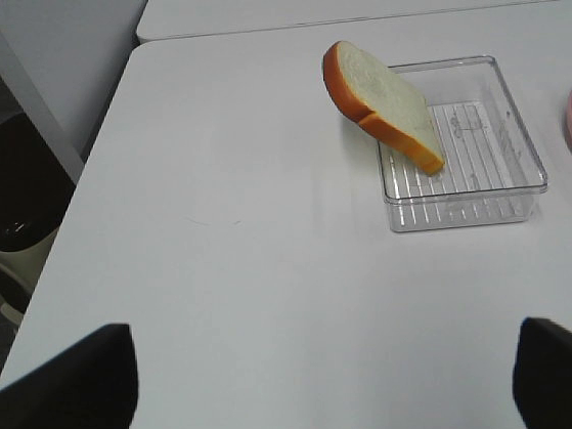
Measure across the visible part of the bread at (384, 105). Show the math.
Actual size ≈ 13.8 cm
Endpoints: (323, 59), (440, 146)
Size in pixels = √((440 - 323)² + (146 - 59)²) = 146 px
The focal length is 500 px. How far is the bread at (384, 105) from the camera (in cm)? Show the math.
Depth = focal length × actual size / size in pixels = 500 × 13.8 / 146 = 47.3 cm
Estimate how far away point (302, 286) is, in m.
0.419
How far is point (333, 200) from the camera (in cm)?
48.0
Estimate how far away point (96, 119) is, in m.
0.623
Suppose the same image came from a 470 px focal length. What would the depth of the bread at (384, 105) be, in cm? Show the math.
Depth = focal length × actual size / size in pixels = 470 × 13.8 / 146 = 44.4 cm
